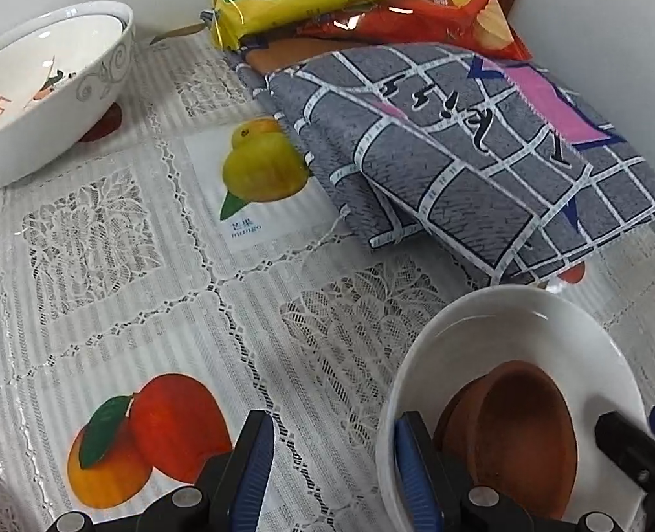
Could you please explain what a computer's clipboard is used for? It temporarily holds copied or cut data so that it can be pasted elsewhere.
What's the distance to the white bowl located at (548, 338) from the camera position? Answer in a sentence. The distance between the camera and the white bowl located at (548, 338) comes out to 5.9 in.
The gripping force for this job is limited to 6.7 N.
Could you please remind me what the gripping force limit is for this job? 6.7 N
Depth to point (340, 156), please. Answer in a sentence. The estimated depth of point (340, 156) from the camera is 8.2 in.
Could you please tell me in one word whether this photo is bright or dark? Bright
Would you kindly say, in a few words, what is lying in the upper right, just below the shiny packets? A folded, patterned grey cloth
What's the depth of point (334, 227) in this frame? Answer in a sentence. Relative to the camera, point (334, 227) sits at a depth of 8.7 in.
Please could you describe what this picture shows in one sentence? A gripper reaches over a table with a lacy, fruit-printed cover, holding the rim of a white bowl with a brown clay vessel inside, while a folded grey cloth, shiny packets and another white bowl sit nearby.
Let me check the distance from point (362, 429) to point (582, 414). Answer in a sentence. The segment joining point (362, 429) and point (582, 414) has a length of 4.1 in.
